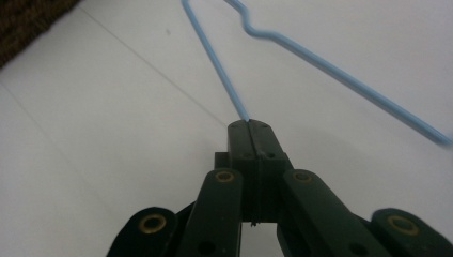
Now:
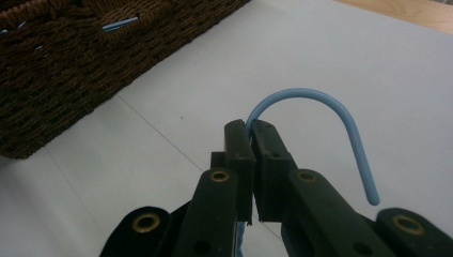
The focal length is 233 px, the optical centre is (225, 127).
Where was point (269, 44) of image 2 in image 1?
out of view
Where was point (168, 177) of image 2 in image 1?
[152, 109]
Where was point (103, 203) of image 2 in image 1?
[76, 143]
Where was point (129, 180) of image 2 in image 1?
[105, 114]
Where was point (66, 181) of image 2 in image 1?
[29, 118]
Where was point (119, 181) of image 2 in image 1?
[92, 116]
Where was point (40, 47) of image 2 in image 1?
out of view
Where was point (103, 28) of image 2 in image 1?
out of view
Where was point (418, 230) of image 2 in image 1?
on the gripper
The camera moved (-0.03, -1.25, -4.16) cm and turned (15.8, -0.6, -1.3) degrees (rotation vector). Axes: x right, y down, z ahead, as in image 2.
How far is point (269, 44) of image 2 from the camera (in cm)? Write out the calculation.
Match in image 1: out of view, so can't triangulate
Estimated depth ~ 29.0 cm
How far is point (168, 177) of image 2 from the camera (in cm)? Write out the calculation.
Match in image 1: (152, 109)
Lens distortion: small
Corrected for the turn = (152, 109) rotated by (-15.8, 0.6, 1.3) degrees = (153, 172)
Parallax in x = 153 - 168 = -15 px
Pixels from centre = 153 - 225 = -72 px
Depth = (focal length * move right - pixels from centre * move ahead) / parallax = (233 * (-0.03) - (-72) * (-4.16)) / (-15) = (-6.99 - 299.52) / (-15) = -306.51 / (-15) = 20.4 cm
